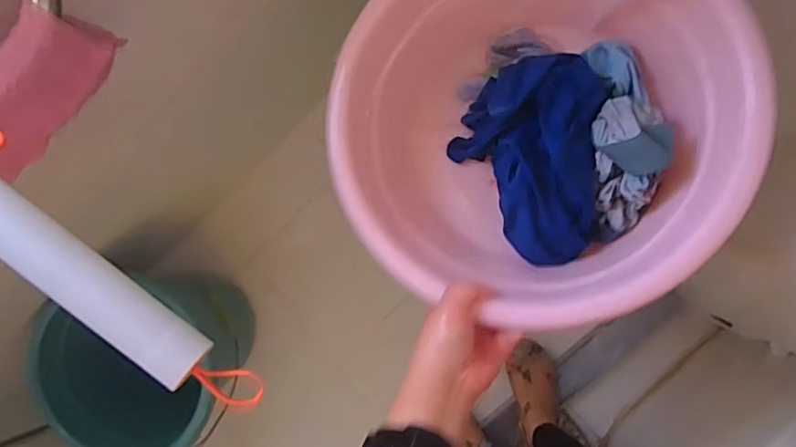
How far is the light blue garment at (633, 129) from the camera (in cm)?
49.3
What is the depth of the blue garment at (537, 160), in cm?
53.4
